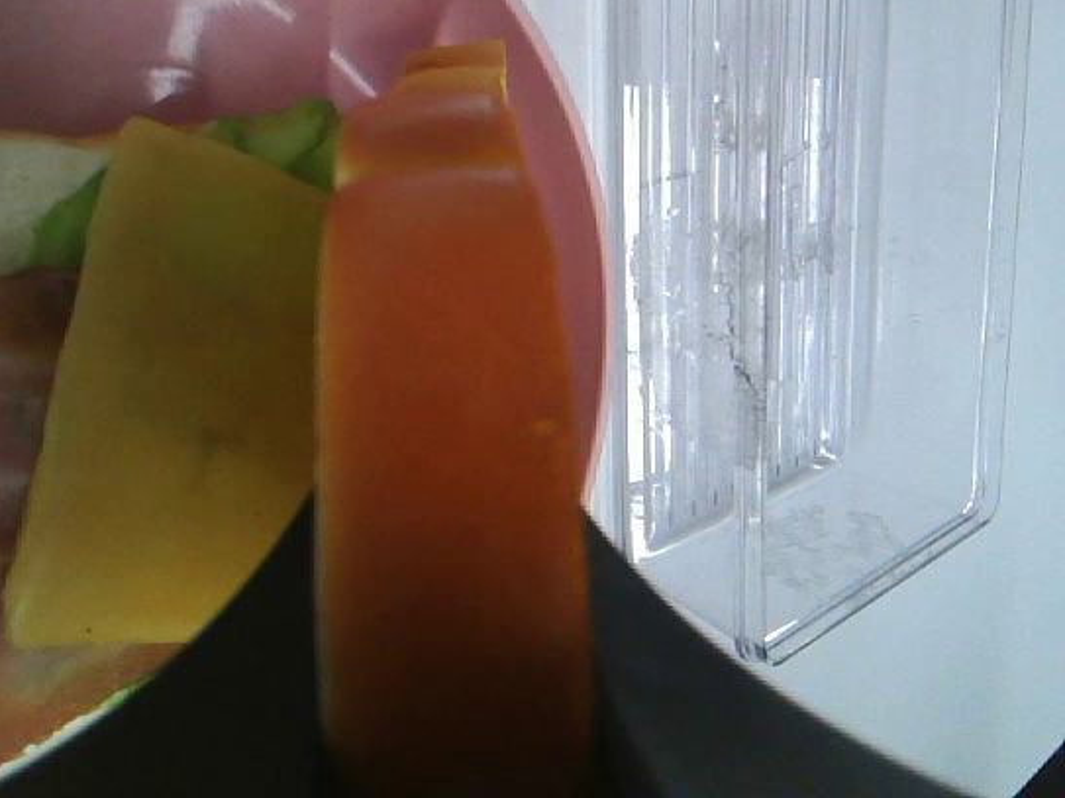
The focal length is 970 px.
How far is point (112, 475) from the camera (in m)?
0.13
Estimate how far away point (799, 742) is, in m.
0.07
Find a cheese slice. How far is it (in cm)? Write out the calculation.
Position in the image: (173, 469)
Edges: (133, 642), (246, 157)
Apparent size = √((246 − 133)² + (642 − 157)²) = 498 px
Real size ≈ 7.1 cm
Depth = focal length × real size / apparent size = 970 × 7.1 / 498 = 13.8 cm
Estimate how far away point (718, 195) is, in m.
0.29
